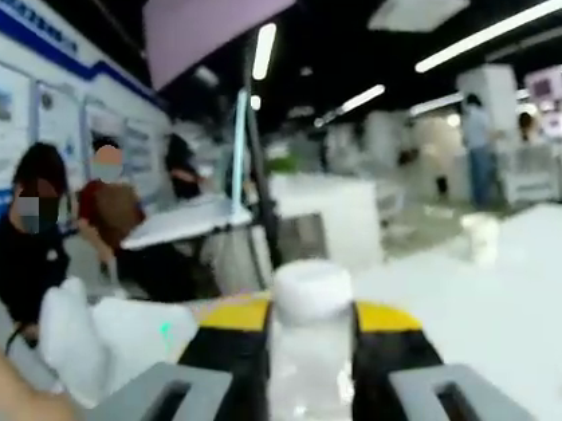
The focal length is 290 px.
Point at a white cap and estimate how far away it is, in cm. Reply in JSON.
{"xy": [313, 290], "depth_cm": 10.0}
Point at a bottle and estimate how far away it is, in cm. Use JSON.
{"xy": [313, 343], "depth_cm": 9.7}
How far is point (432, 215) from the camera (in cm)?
357.4
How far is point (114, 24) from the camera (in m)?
2.287
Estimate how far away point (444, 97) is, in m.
4.801
